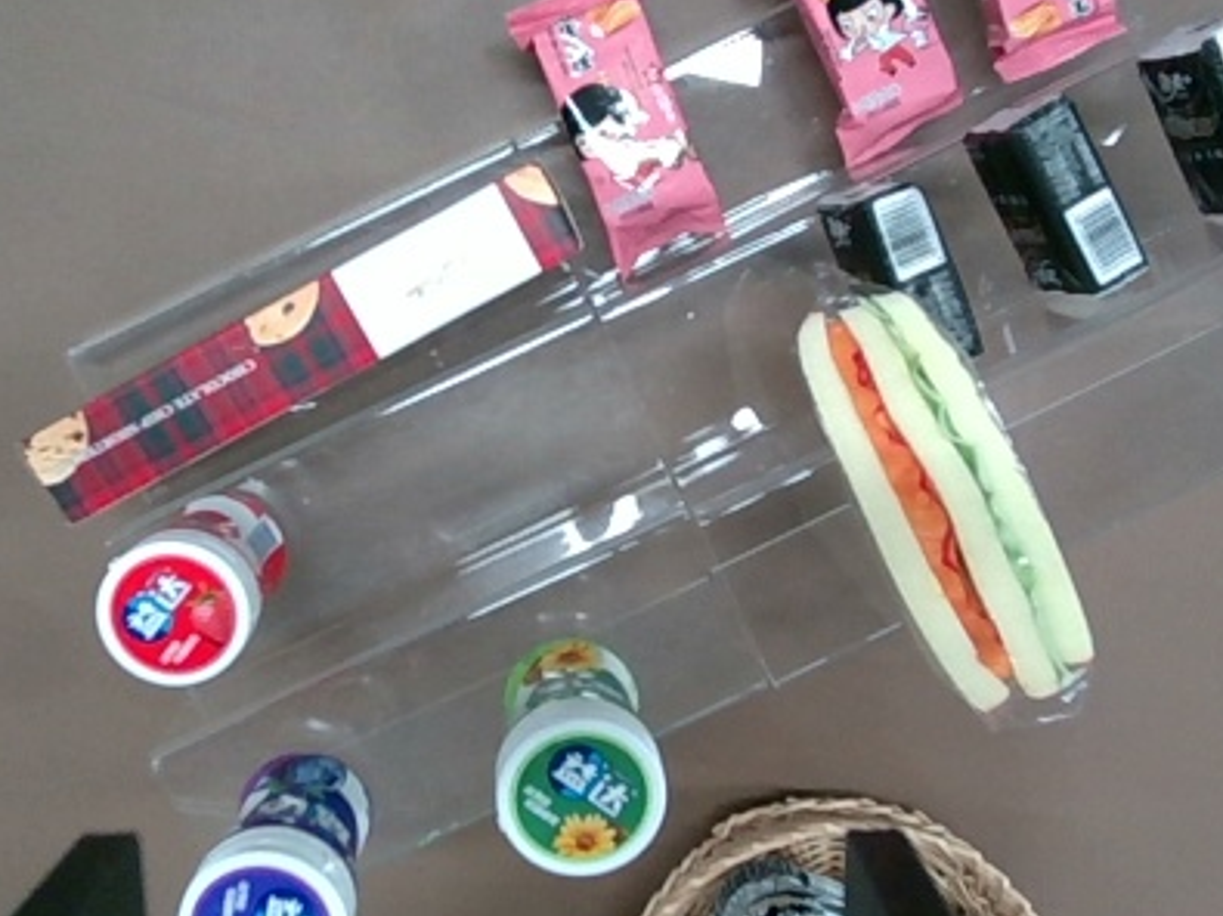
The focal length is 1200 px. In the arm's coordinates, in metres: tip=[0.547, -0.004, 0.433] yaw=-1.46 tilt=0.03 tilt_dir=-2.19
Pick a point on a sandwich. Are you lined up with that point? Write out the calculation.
Sandwich: at (952, 499)
Going straight down, the gripper lands at: (542, 407)
Offset right in the image ≈ 0.133 m
Offset up in the image ≈ -0.005 m
Image right, in the arm's axes = (cos(yaw), sin(yaw)) = (cos(-1.46), sin(-1.46)) = (0.111, -0.994)
Image up, in the arm's axes = (-sin(yaw), cos(yaw)) = (0.994, 0.111)
Move = offset right * image right + offset up * image up = 0.133 * (0.111, -0.994) + (-0.005) * (0.994, 0.111) = (0.010, -0.133) m
Goal = tip + move = (0.547, -0.004) + (0.010, -0.133) = (0.557, -0.137) m
Distance to move = sqrt(0.010^2 + (-0.133)^2) = 0.133 m
Lined up (within 0.02 m)? 0.133 >= 0.02, so no
